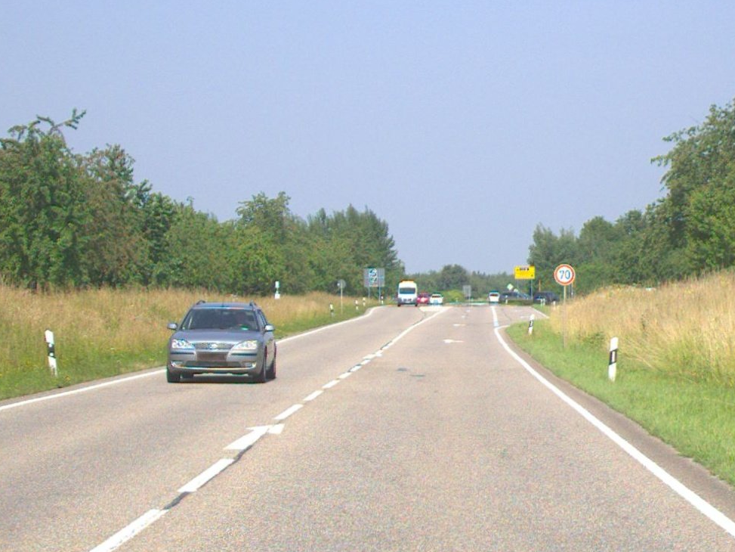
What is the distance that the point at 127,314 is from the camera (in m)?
66.3

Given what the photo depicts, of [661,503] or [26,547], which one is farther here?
[661,503]

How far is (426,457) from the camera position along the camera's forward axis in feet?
81.4

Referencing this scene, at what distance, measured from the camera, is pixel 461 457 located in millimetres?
24980

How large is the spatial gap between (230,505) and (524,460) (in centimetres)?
624

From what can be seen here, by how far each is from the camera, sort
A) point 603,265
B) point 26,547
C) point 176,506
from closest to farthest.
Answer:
1. point 26,547
2. point 176,506
3. point 603,265

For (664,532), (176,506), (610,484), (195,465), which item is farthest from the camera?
(195,465)

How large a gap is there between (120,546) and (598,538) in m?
3.12

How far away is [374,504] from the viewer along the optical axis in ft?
62.5

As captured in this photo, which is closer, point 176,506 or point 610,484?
point 176,506

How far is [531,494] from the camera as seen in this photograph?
2005cm

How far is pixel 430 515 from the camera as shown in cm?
1819

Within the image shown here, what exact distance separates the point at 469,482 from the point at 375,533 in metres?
4.81

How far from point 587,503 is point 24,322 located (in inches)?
1385

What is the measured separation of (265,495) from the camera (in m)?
19.6

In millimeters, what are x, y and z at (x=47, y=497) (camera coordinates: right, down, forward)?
(-2361, 1632, 19213)

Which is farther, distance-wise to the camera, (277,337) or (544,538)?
(277,337)

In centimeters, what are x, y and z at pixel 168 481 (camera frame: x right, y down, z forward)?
(-163, 167, 2116)

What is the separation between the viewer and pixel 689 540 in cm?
1648

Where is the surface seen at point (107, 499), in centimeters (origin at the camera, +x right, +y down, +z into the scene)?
(-194, 165, 1934)

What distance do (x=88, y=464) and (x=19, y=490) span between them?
3.20 metres

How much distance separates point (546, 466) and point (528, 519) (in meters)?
5.89

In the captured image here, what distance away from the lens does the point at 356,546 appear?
15.9 metres
